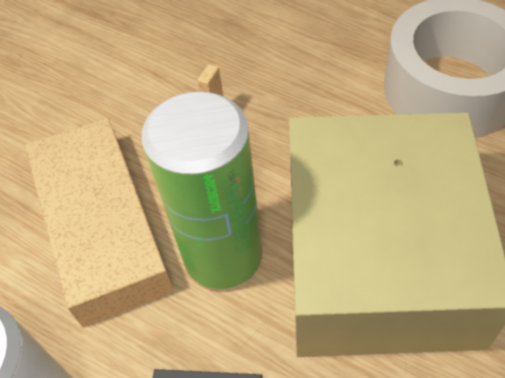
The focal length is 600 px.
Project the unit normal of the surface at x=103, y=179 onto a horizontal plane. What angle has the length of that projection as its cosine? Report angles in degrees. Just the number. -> 90
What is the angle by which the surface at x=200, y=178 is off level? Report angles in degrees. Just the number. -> 90
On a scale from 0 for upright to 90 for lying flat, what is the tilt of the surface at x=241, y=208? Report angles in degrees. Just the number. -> 0
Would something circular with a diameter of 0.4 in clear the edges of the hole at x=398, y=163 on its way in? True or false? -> False.
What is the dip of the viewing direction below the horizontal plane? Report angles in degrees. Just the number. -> 54
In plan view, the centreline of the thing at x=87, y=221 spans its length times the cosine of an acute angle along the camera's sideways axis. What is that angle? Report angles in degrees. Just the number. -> 68
